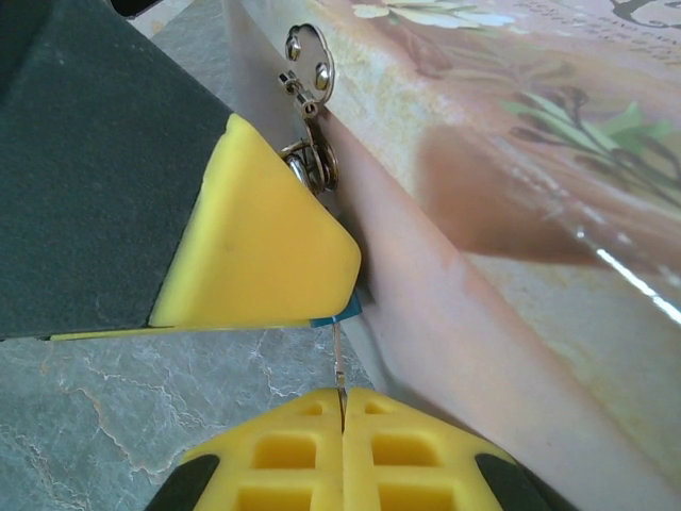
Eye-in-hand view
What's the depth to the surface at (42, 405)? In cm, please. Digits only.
27.1
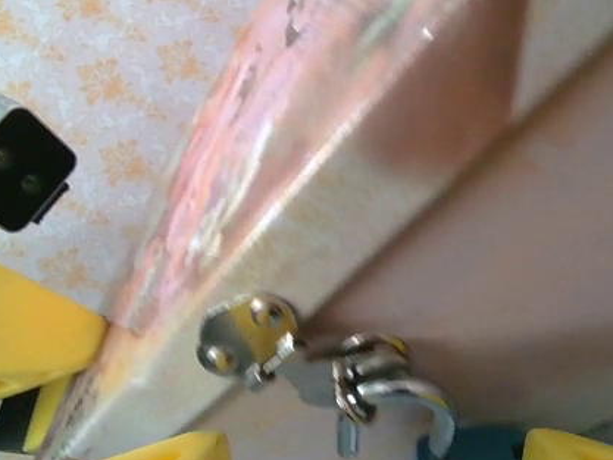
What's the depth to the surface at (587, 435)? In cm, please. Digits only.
11.4
